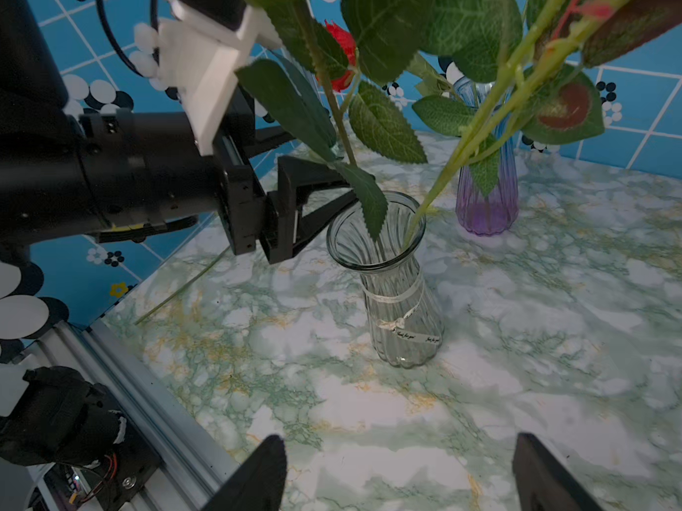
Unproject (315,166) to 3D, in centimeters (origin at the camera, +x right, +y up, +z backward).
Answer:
(-1.4, 5.2, -21.5)

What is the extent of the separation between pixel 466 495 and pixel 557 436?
0.121 meters

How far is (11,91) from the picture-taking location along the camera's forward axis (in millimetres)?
163

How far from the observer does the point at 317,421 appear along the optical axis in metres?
0.433

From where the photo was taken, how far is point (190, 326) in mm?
602

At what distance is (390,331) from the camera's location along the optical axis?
1.209 ft

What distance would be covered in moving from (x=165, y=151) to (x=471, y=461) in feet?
1.297

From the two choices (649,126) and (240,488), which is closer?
(240,488)

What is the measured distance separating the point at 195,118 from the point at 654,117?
0.655 metres

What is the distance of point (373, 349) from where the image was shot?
1.552ft

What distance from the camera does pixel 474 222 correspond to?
51.5cm

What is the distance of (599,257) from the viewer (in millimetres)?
461

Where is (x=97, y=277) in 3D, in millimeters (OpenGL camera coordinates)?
(-472, -43, -736)

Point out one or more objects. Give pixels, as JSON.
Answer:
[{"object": "clear glass vase", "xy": [390, 292]}]

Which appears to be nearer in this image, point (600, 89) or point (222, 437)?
point (222, 437)

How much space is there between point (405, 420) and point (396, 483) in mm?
64

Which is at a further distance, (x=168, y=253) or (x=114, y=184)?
(x=168, y=253)

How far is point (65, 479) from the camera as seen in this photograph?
488mm
